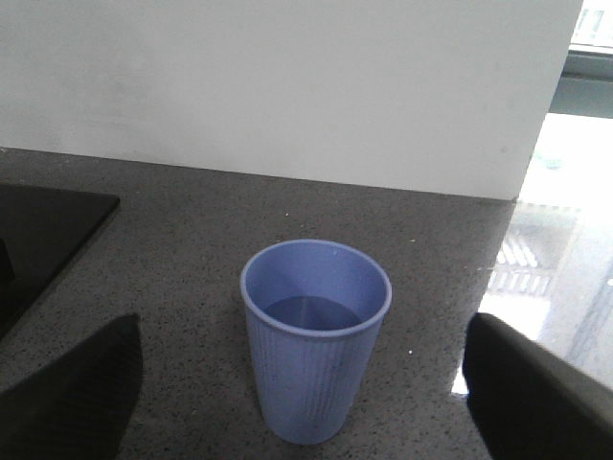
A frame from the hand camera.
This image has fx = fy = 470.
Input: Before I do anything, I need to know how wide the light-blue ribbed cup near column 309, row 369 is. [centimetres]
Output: around 7.2 centimetres
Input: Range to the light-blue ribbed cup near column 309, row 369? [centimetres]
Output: around 24.0 centimetres
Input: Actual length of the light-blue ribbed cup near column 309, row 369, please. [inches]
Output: around 4.7 inches
